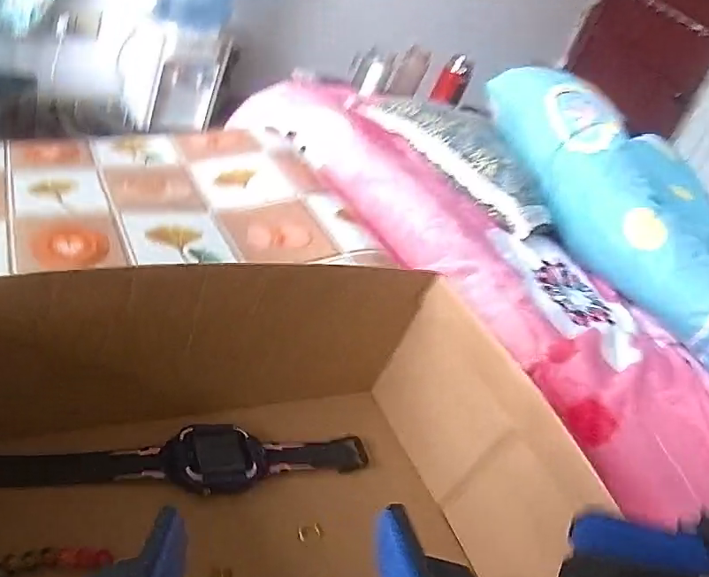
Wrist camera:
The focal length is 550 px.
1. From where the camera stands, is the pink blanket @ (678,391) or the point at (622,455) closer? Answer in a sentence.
For the pink blanket @ (678,391) versus the point at (622,455), closer to the camera is the point at (622,455).
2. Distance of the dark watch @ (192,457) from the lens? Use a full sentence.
The camera's distance to the dark watch @ (192,457) comes out to 280 mm.
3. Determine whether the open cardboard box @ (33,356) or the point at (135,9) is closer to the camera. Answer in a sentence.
Between the open cardboard box @ (33,356) and the point at (135,9), the one that comes first in depth is the open cardboard box @ (33,356).
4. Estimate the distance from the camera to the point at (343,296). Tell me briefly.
The point at (343,296) is at a depth of 320 mm.
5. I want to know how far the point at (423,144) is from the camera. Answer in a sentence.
The picture puts the point at (423,144) at a depth of 721 mm.
